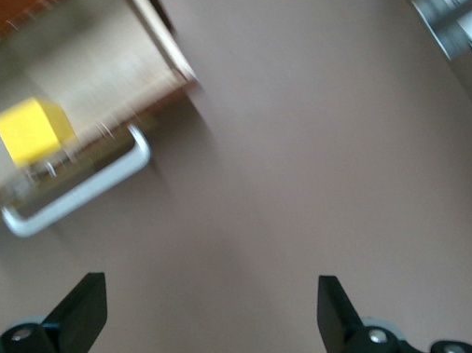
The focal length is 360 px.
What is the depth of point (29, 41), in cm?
40.5
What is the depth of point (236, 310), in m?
0.53
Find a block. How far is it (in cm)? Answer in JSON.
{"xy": [30, 128], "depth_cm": 33.6}
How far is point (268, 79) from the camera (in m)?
0.53
